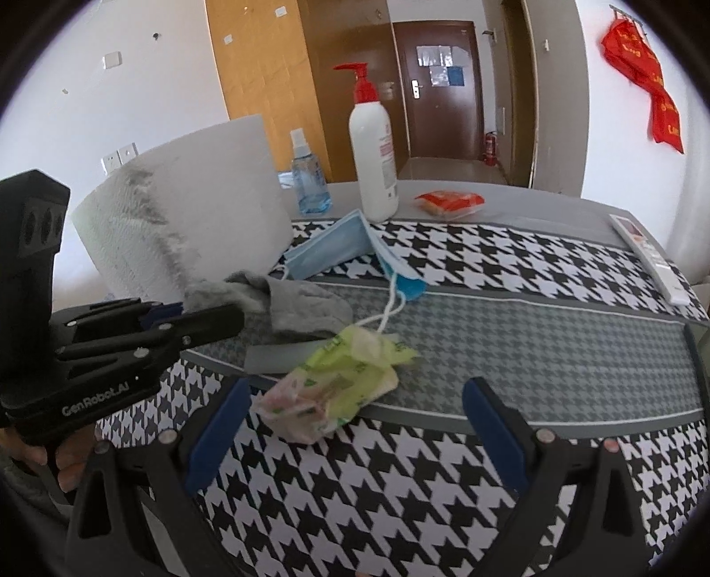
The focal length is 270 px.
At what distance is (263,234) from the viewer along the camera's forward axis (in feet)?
0.845

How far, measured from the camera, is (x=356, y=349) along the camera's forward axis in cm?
13.4

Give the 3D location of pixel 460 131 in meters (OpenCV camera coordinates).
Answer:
(1.362, -2.226, 2.842)

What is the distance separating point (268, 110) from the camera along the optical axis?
1.143 m

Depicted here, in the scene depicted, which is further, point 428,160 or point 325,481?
point 428,160

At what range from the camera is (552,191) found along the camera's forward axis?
1198 mm

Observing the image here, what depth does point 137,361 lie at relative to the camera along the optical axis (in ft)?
0.261

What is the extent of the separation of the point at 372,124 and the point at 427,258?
157 millimetres

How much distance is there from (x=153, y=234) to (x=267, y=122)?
1.455 metres

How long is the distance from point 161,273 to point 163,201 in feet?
0.181

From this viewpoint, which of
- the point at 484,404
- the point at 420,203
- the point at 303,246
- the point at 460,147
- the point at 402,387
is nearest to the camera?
the point at 484,404

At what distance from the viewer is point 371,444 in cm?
13.5

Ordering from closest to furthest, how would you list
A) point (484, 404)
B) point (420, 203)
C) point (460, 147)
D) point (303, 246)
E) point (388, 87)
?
1. point (484, 404)
2. point (303, 246)
3. point (420, 203)
4. point (388, 87)
5. point (460, 147)

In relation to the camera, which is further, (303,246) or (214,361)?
(303,246)

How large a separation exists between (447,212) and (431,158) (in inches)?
141.00

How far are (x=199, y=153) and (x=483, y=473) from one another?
28.0cm

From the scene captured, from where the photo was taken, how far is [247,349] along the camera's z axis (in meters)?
0.203

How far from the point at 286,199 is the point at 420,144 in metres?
3.473

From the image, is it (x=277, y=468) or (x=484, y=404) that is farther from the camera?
(x=277, y=468)

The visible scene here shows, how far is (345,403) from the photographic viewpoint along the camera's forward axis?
13.5cm

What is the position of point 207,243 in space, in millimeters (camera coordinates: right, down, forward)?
(-115, -45, 185)

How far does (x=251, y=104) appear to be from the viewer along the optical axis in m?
1.132

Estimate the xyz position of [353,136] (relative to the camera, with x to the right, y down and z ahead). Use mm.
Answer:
(-3, -182, 260)

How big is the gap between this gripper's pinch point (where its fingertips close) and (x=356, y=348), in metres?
0.014

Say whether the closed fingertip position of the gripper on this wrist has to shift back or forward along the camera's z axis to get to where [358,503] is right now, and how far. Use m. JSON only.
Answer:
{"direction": "back", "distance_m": 0.019}

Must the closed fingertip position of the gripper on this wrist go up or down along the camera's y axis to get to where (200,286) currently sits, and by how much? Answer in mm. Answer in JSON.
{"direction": "up", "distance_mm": 46}

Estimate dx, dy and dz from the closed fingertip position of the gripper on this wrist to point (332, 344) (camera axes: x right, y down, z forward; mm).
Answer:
(-13, -15, 5)
